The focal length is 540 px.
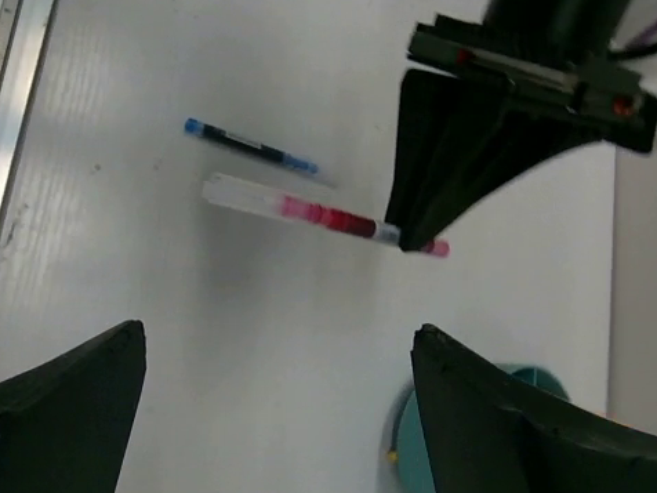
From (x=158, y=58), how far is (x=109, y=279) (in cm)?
15.8

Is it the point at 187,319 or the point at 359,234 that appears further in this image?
the point at 187,319

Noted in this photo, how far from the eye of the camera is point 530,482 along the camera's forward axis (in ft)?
0.241

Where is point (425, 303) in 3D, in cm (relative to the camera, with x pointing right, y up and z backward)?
(9.0, -5.3, -51.1)

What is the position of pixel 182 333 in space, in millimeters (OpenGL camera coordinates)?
(-100, -59, -363)

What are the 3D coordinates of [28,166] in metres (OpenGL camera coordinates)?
(-0.181, 0.048, -0.316)

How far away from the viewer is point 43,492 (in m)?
0.087

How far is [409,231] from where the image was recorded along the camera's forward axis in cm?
25.3

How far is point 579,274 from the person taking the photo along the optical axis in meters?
0.683

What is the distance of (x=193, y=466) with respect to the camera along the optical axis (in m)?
0.358

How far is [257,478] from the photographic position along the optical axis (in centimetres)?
38.6

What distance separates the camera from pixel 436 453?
122 millimetres

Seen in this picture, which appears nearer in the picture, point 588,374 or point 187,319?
point 187,319

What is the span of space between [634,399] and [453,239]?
34.1 cm

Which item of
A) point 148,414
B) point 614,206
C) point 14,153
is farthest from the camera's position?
point 614,206

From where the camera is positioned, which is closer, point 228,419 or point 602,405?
point 228,419

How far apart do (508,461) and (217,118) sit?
358 millimetres

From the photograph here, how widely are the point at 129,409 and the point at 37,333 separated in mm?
216

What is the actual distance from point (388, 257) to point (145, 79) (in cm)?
24.9

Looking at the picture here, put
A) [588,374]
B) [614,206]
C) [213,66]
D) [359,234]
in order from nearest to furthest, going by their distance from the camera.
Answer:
1. [359,234]
2. [213,66]
3. [588,374]
4. [614,206]

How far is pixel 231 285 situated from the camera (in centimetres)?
39.0

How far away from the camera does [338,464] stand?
1.417ft

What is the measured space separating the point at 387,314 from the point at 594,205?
1.305 ft
